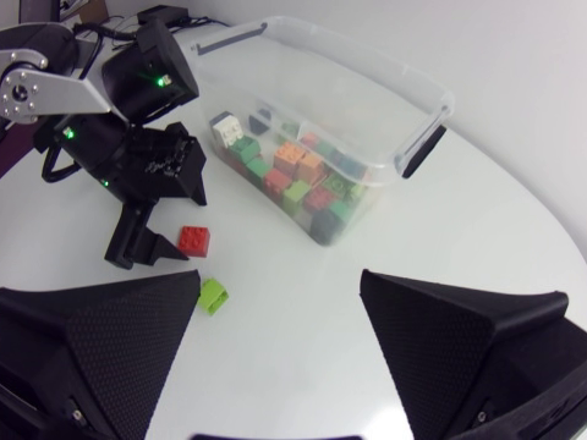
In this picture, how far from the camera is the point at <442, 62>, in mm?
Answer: Somewhere near 430 mm.
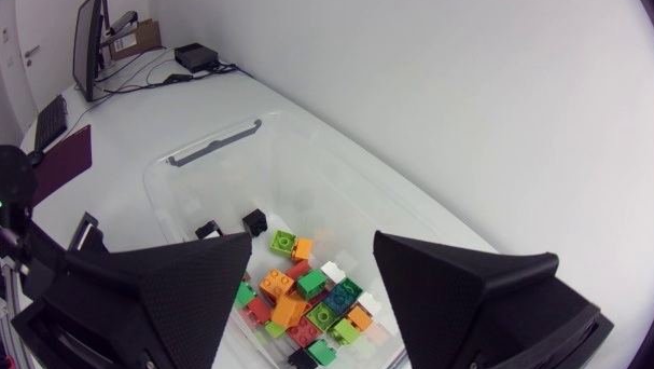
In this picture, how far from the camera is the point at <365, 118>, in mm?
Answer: Somewhere near 528 mm.
